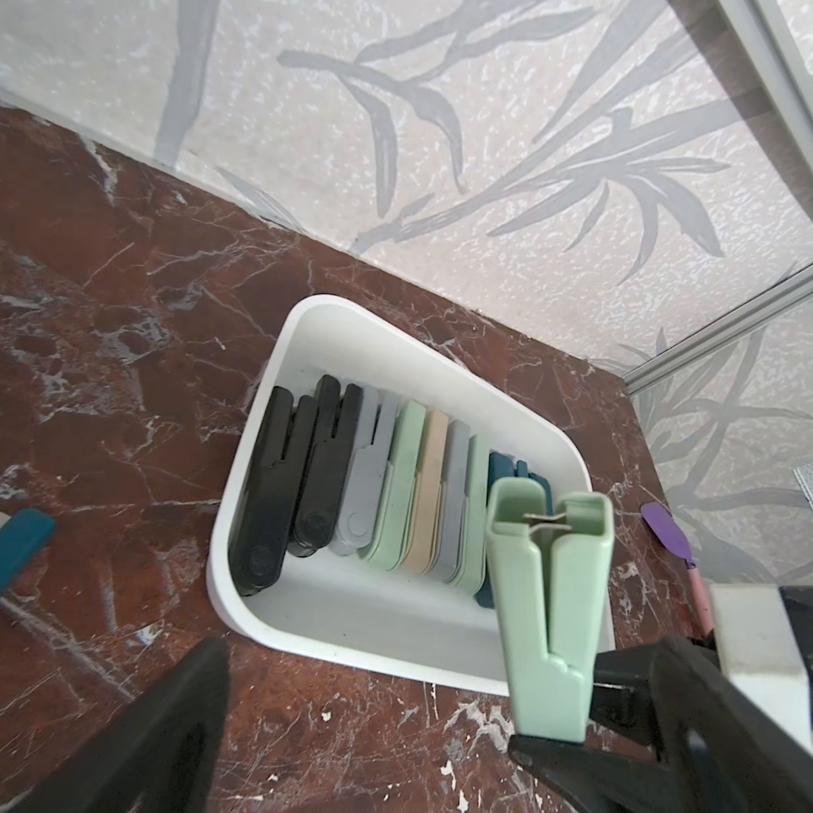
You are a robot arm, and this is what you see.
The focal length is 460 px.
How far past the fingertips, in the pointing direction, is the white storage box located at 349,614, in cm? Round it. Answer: 18cm
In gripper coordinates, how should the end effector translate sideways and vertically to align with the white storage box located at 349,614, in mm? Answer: left: 67mm and down: 196mm
